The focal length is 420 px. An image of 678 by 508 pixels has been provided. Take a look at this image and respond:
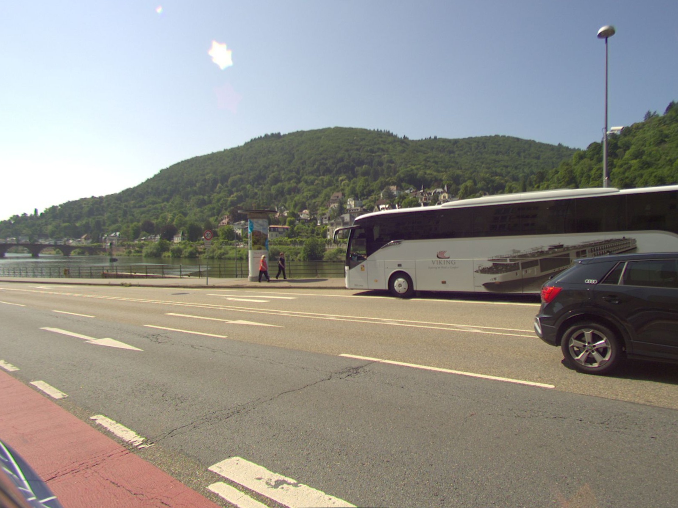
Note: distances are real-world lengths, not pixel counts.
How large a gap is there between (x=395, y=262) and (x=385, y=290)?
1212mm

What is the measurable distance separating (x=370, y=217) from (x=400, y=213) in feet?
4.44

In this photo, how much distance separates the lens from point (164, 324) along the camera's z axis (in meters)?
10.9

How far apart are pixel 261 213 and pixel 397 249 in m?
11.3

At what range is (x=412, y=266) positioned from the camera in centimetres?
1634

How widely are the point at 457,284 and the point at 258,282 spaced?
43.7 ft

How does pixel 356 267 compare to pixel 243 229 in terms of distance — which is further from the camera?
pixel 243 229

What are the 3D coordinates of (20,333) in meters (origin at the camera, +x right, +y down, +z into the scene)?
(-7.08, 1.72, 9.59)

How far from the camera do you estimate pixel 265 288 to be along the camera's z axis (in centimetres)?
2286

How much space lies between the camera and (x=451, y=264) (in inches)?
610

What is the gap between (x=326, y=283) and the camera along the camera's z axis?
23.4 m

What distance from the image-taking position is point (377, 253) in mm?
17157

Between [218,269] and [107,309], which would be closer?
[107,309]

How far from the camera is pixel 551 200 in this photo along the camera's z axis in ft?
44.8

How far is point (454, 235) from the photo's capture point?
15.4 metres

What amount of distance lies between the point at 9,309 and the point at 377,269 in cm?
1345

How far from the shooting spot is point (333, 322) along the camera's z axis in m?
10.4

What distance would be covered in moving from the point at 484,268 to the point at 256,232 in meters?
15.0

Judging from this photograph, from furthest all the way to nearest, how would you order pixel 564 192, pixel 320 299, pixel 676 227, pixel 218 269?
1. pixel 218 269
2. pixel 320 299
3. pixel 564 192
4. pixel 676 227

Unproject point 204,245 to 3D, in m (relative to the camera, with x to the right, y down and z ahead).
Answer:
(-7.87, -0.46, 25.00)

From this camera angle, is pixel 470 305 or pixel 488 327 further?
pixel 470 305

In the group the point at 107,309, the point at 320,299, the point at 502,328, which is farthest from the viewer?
the point at 320,299

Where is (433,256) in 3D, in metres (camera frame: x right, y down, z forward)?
(3.57, 0.10, 15.87)
